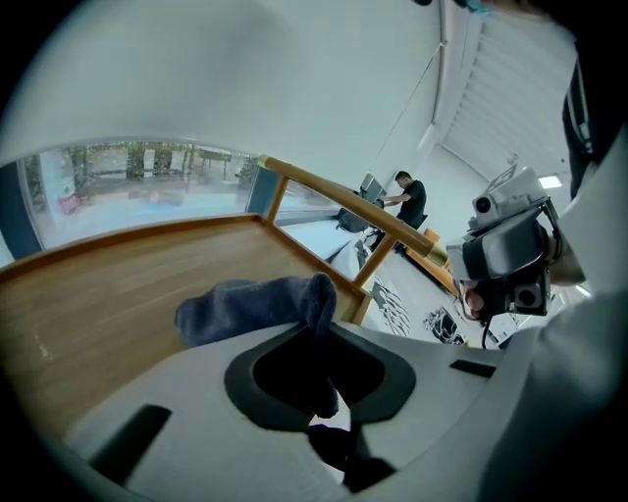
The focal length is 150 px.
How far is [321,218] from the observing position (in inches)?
49.37

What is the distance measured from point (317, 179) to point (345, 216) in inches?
42.13

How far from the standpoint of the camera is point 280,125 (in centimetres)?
36.7

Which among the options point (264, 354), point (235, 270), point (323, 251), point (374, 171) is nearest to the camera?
point (264, 354)

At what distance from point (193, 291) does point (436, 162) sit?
13.363 ft

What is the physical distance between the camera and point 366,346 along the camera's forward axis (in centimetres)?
6.6

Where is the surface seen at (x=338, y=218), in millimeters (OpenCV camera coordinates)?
(246, -294, 1400)

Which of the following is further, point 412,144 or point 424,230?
point 424,230

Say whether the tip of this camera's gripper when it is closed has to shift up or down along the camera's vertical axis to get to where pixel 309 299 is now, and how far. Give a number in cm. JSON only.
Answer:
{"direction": "up", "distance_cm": 1.9}

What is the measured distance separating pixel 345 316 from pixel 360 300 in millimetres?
47

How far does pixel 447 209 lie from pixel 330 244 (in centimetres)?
331.0

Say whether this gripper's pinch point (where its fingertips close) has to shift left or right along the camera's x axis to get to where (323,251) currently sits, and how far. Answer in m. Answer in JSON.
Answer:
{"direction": "right", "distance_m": 0.061}

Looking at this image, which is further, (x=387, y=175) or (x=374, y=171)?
(x=387, y=175)

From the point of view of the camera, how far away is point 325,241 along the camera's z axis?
40.80 inches

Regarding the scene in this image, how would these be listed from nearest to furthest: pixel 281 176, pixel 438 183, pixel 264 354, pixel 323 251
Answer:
pixel 264 354 < pixel 281 176 < pixel 323 251 < pixel 438 183

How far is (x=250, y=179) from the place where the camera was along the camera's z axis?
64.5 centimetres

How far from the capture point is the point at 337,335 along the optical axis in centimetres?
8.1

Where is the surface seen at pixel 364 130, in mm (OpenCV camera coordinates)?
(299, -677, 693)

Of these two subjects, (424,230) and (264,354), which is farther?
(424,230)

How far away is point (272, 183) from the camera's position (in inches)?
22.99

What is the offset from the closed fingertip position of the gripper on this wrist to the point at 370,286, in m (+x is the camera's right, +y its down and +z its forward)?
(0.432, 0.239, 0.954)

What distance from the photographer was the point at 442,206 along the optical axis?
2.564 meters

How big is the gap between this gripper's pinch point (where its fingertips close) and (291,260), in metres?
0.158

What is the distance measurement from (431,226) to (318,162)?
11.139 feet

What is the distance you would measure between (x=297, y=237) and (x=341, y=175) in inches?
18.53

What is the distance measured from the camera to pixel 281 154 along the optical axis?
446mm

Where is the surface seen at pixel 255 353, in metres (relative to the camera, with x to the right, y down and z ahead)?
(-0.029, 0.053, 0.063)
